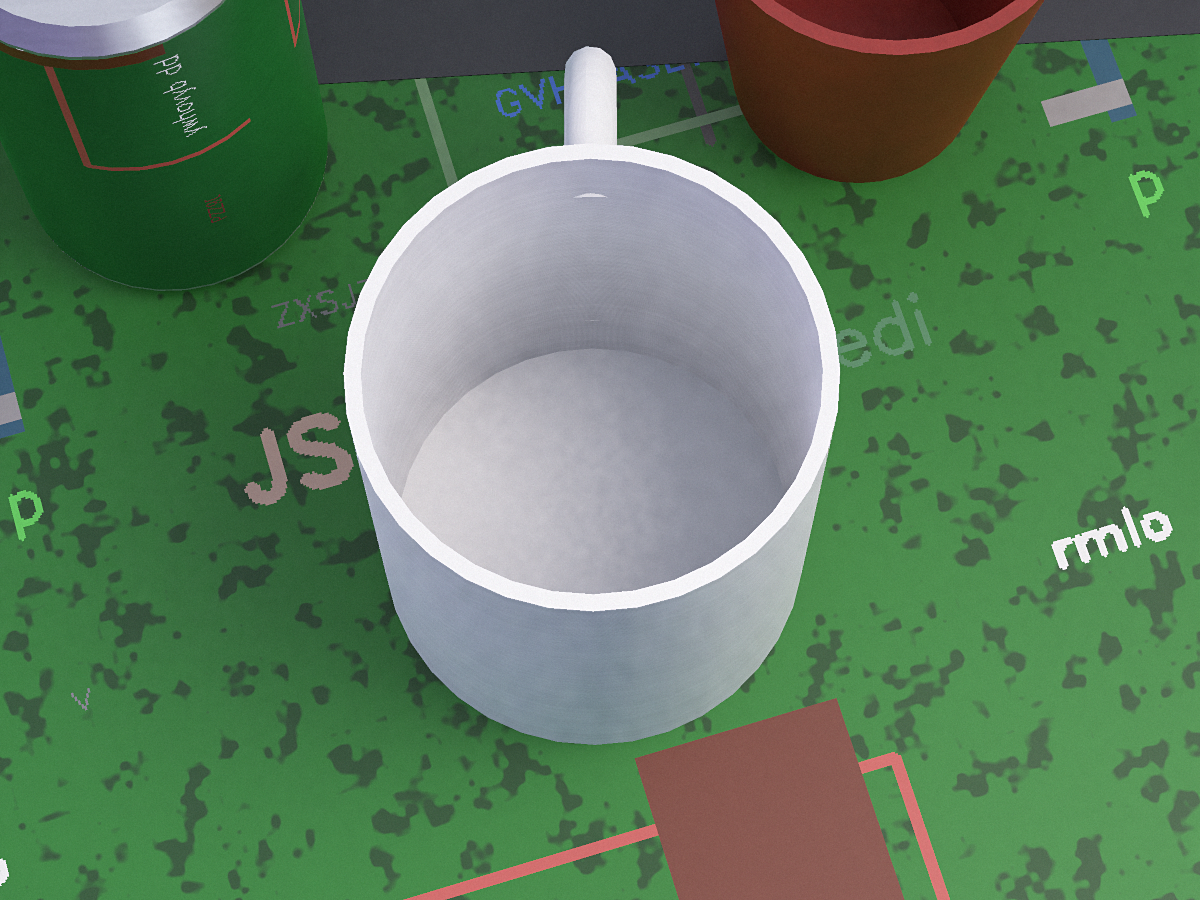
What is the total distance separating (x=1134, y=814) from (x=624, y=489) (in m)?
0.123

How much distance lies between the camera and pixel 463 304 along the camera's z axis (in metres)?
0.598

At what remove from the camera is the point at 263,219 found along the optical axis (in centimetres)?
63.5

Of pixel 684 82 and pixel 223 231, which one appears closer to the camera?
pixel 223 231

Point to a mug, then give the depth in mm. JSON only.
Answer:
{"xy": [592, 429], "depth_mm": 641}

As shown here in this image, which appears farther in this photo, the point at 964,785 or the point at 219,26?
the point at 964,785

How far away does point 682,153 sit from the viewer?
665 mm

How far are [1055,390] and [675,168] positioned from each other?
0.132 meters

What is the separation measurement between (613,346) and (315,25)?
3.98 inches

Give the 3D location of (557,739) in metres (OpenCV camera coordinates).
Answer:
(-0.009, 0.059, 0.623)

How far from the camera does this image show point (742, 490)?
63.7cm

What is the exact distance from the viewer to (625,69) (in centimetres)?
67.2

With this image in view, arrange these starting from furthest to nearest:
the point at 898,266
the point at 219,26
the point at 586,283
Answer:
the point at 898,266, the point at 586,283, the point at 219,26

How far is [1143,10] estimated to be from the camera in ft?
2.216

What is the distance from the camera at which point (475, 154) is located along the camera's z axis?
2.183 feet

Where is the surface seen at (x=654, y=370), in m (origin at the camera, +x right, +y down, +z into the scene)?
(0.011, -0.017, 0.645)

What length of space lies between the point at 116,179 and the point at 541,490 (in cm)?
11.0

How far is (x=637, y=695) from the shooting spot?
0.588 meters
